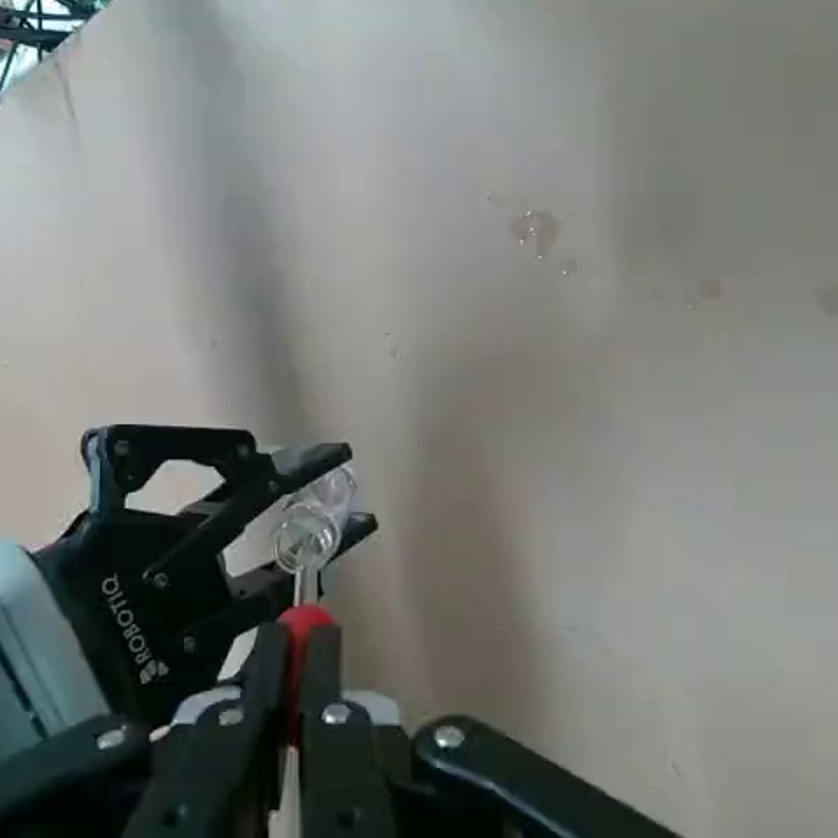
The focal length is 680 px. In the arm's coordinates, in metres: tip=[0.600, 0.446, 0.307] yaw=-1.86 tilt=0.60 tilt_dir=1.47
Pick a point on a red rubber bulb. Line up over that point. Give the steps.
Red rubber bulb: at (305, 621)
Spot straight below the gripper: (617, 416)
Error right in the picture: about 0.004 m
Error up in the picture: about 0.012 m (measured in the arm's xy plane; from this camera angle, the point appears below the landing spot)
Picture right, in the arm's axes = (cos(yaw), sin(yaw)) = (cos(-1.86), sin(-1.86)) = (-0.285, -0.958)
Picture up, in the arm's axes = (-sin(yaw), cos(yaw)) = (0.958, -0.285)
Move = error right * picture right + error up * picture up = 0.004 * (-0.285, -0.958) + 0.012 * (0.958, -0.285) = (0.010, -0.007) m
Goal = tip + move = (0.600, 0.446) + (0.010, -0.007) = (0.610, 0.439) m
Distance to move = sqrt(0.010^2 + (-0.007)^2) = 0.012 m
Lined up already (within 0.02 m)? 0.012 < 0.02, so yes
